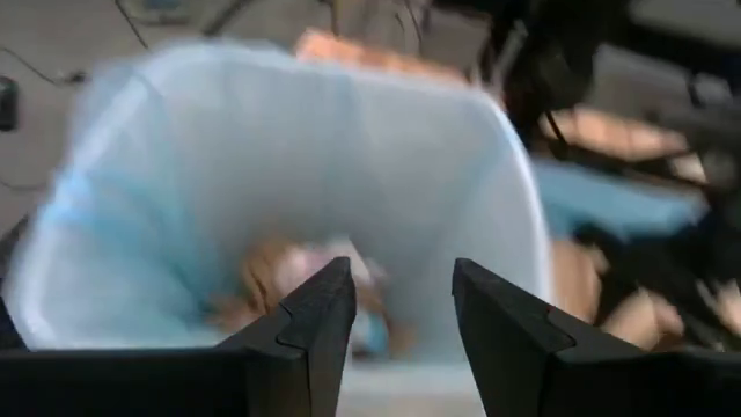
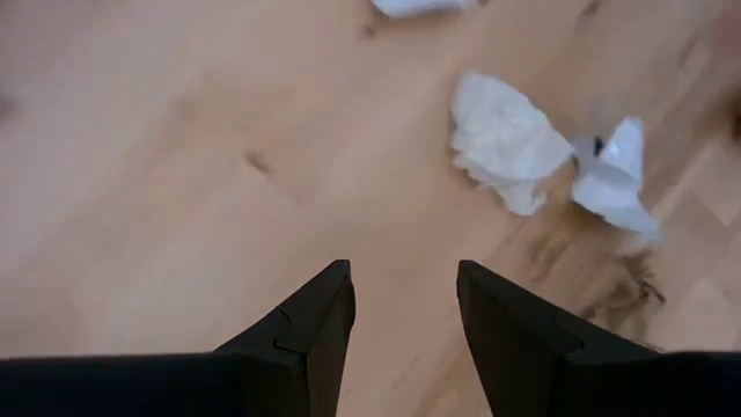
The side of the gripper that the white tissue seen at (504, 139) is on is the right.
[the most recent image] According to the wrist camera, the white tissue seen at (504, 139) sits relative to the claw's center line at 24 millimetres up.
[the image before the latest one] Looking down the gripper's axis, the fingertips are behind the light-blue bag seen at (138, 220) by 84 millimetres.
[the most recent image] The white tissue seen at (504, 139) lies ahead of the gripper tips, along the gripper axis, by 105 millimetres.
